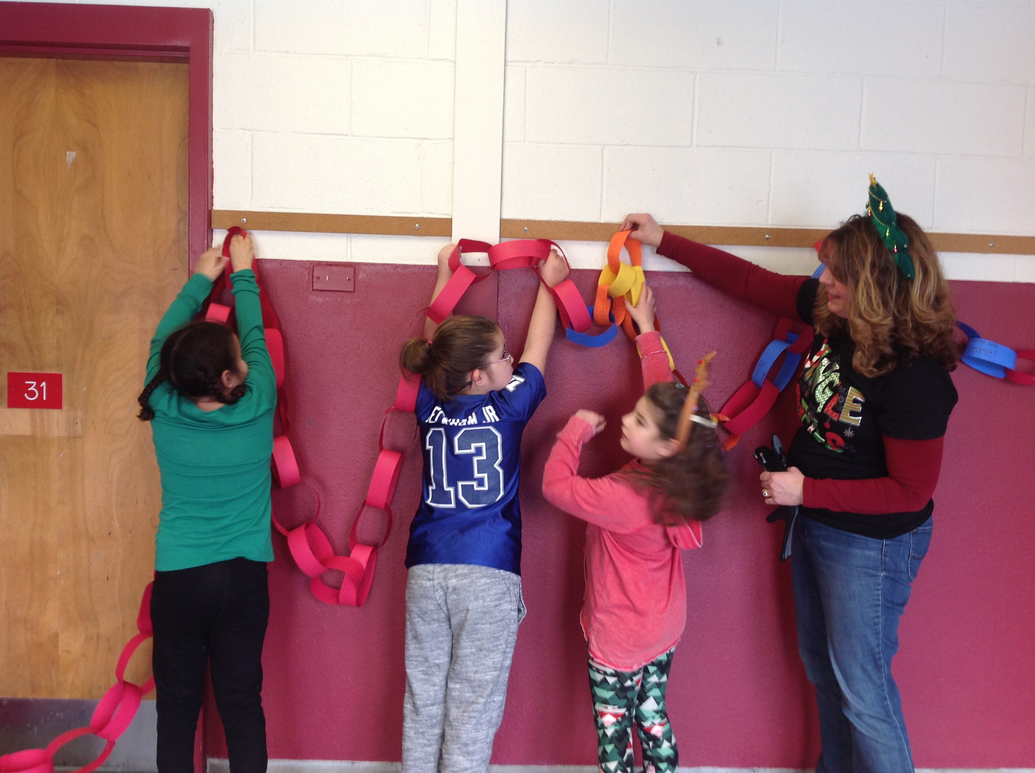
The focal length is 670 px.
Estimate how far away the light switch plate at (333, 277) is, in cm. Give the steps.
Edges: (312, 277), (354, 278)
Actual size: about 11.8 cm
Apparent size = sqrt((354 - 312)^2 + (278 - 277)^2) = 42 px
Depth = focal length * actual size / apparent size = 670 * 11.8 / 42 = 188.2 cm
